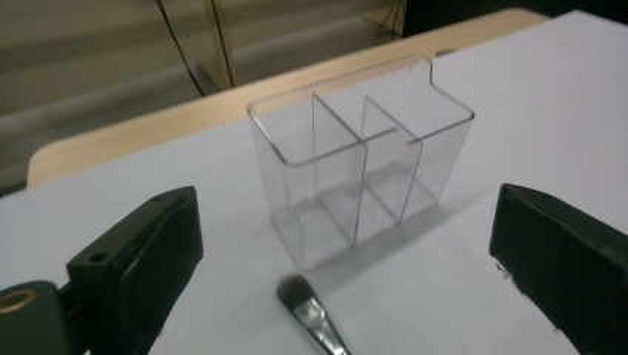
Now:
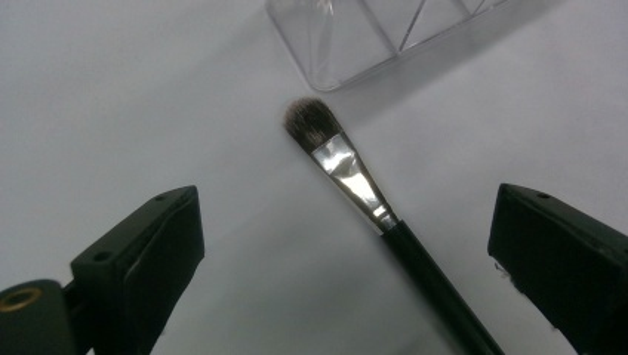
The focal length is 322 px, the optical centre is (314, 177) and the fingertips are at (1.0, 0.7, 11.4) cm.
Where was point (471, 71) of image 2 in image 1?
[405, 255]
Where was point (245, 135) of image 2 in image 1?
[246, 299]
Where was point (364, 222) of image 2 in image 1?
out of view
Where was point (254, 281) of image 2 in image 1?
out of view
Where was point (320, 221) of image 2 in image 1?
out of view
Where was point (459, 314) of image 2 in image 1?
out of view
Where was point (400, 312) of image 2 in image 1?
out of view
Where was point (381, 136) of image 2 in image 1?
[345, 300]
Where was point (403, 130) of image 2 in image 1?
[360, 296]
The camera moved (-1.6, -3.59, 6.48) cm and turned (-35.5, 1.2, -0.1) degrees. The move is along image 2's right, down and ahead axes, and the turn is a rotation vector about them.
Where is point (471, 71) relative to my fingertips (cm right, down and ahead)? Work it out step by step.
Same point in image 1: (405, 255)
Lens distortion: small
Without the rotation = (405, 255) rotated by (35.5, -1.2, 0.1) degrees = (402, 48)
Shift in x = 402 - 471 = -69 px
Pixels from centre = 402 - 314 = 88 px
Depth = (focal length * move right - pixels from centre * move ahead) / shift = (322 * (-1.6) - 88 * 6.48) / (-69) = (-515.2 - 570.24) / (-69) = -1085.44 / (-69) = 15.7 cm
Right of the camera = (x - centre x) * depth / focal length = (471 - 314) * 15.7 / 322 = 7.7 cm
Down from the camera = (y - centre y) * depth / focal length = (71 - 177) * 15.7 / 322 = -5.2 cm
From the fingertips = (right, down, depth) - fingertips = (7.7, -5.2, 15.7) - (1.0, 0.7, 11.4) = (6.7, -5.9, 4.3) cm
Between the fingers? no
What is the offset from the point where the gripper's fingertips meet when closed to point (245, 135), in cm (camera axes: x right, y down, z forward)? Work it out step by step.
Same point in image 1: (246, 299)
Lens distortion: small
Without the rotation = (246, 299) rotated by (35.5, -1.2, 0.1) degrees = (241, 92)
Shift in y = 92 - 135 = -43 px
Pixels from centre = 92 - 177 = -85 px
Depth = (focal length * move down - pixels from centre * move ahead) / shift = (322 * (-3.59) - (-85) * 6.48) / (-43) = (-1155.98 - (-550.8)) / (-43) = -605.18 / (-43) = 14.1 cm
Right of the camera = (x - centre x) * depth / focal length = (245 - 314) * 14.1 / 322 = -3.0 cm
Down from the camera = (y - centre y) * depth / focal length = (135 - 177) * 14.1 / 322 = -1.8 cm
From the fingertips = (right, down, depth) - fingertips = (-3.0, -1.8, 14.1) - (1.0, 0.7, 11.4) = (-4.0, -2.5, 2.7) cm
Between the fingers? no
